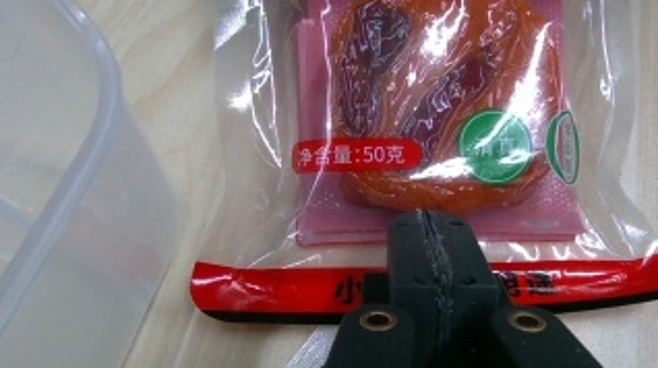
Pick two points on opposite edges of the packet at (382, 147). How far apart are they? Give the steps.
Actual span ≈ 11.7 cm
Edge pixels: (224, 147), (623, 147)
Apparent span = 623 − 224 = 399 px
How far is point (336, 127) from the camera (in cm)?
9.4
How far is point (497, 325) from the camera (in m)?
0.065
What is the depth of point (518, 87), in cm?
9.6
